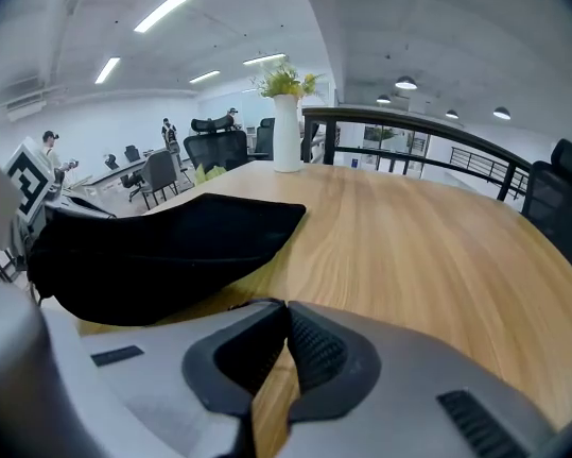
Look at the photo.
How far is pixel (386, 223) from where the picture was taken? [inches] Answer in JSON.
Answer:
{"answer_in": 9.4}
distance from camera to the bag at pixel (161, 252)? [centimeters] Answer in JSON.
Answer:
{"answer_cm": 19.1}
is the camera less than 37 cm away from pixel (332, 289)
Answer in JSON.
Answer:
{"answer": true}
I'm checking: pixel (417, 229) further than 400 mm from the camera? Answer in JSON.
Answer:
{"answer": false}
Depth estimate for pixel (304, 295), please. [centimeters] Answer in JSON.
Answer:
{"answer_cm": 14.5}
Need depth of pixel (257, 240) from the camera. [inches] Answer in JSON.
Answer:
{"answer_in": 8.1}
